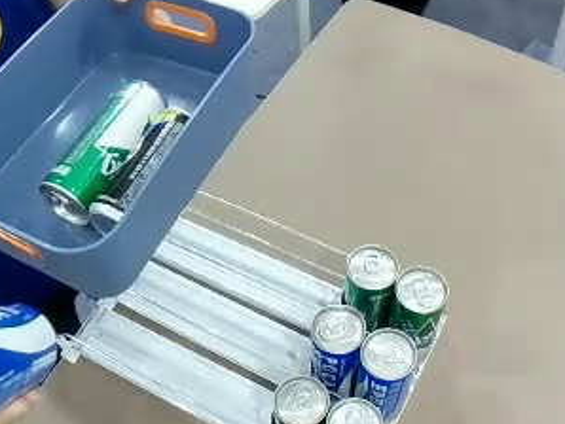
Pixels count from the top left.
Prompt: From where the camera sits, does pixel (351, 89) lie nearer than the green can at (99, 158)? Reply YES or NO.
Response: NO

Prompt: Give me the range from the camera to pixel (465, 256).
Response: 0.826 metres

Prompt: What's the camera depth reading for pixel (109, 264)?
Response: 0.488 metres

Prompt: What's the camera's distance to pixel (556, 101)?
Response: 0.976 metres

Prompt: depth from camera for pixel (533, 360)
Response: 0.742 metres

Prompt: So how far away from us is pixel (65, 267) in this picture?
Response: 0.484 metres

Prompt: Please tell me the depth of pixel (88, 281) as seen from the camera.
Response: 0.505 metres

